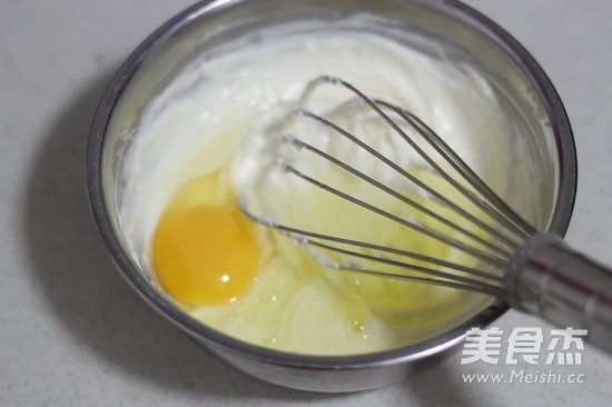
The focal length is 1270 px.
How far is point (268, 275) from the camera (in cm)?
49.5
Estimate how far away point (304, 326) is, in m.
0.476
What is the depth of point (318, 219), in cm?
51.0
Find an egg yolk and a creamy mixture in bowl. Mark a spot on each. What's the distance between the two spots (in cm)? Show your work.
Egg yolk: at (205, 254), depth ~ 48.4 cm
Creamy mixture in bowl: at (239, 160), depth ~ 52.1 cm
Offset in the image plane ~ 3.9 cm
Depth offset = 52.1 - 48.4 = 3.7 cm
Distance = sqrt(offset in the image plane**2 + depth offset**2) = sqrt(3.9**2 + 3.7**2) = 5.4 cm
